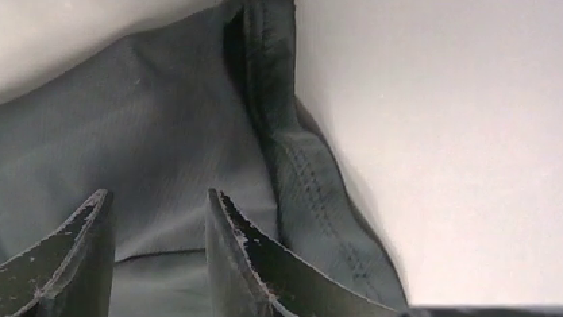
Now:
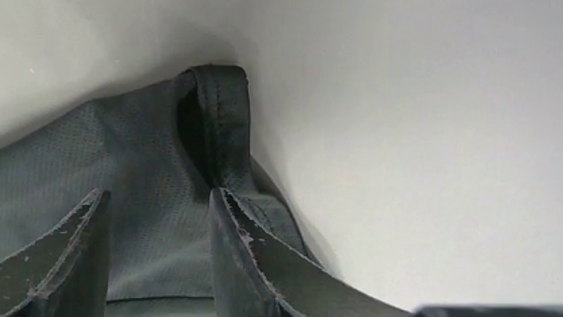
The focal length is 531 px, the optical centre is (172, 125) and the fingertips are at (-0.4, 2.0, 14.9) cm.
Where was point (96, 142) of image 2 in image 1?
[133, 79]
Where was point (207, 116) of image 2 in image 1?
[251, 46]
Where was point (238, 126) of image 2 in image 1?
[283, 57]
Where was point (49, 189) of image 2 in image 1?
[82, 133]
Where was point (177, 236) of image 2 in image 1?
[215, 177]
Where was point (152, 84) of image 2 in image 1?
[194, 13]
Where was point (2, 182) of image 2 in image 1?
[33, 127]
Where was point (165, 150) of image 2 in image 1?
[207, 82]
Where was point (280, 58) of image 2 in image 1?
out of view
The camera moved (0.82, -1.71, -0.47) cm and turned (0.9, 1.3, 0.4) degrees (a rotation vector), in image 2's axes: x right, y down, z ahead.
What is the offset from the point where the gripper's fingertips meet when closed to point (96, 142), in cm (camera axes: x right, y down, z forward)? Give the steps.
Match in image 1: (133, 79)
Lens distortion: small
With the camera's turn undone = (133, 79) rotated by (-0.9, -1.3, -0.4) degrees = (121, 88)
Disparity in y = 88 - 142 = -54 px
Pixels from centre = 88 - 125 = -37 px
Depth = (focal length × move down - pixels from centre × move ahead) / disparity = (531 × (-1.71) - (-37) × (-0.47)) / (-54) = (-908.01 - 17.39) / (-54) = -925.4 / (-54) = 17.1 cm
Right of the camera = (x - centre x) × depth / focal length = (96 - 172) × 17.1 / 531 = -2.4 cm
Down from the camera = (y - centre y) × depth / focal length = (142 - 125) × 17.1 / 531 = 0.5 cm
Offset = (right, down, depth) - fingertips = (-2.4, 0.5, 17.1) - (-0.4, 2.0, 14.9) = (-2.0, -1.5, 2.2) cm
Between the fingers? no
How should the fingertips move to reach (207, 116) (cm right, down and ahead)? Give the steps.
Match in image 1: (251, 46)
Lens distortion: small
With the camera's turn undone = (251, 46) rotated by (-0.9, -1.3, -0.4) degrees = (238, 54)
Disparity in y = 54 - 116 = -62 px
Pixels from centre = 54 - 125 = -71 px
Depth = (focal length × move down - pixels from centre × move ahead) / disparity = (531 × (-1.71) - (-71) × (-0.47)) / (-62) = (-908.01 - 33.37) / (-62) = -941.38 / (-62) = 15.2 cm
Right of the camera = (x - centre x) × depth / focal length = (207 - 172) × 15.2 / 531 = 1.0 cm
Down from the camera = (y - centre y) × depth / focal length = (116 - 125) × 15.2 / 531 = -0.3 cm
Offset = (right, down, depth) - fingertips = (1.0, -0.3, 15.2) - (-0.4, 2.0, 14.9) = (1.4, -2.3, 0.3) cm
Between the fingers? no
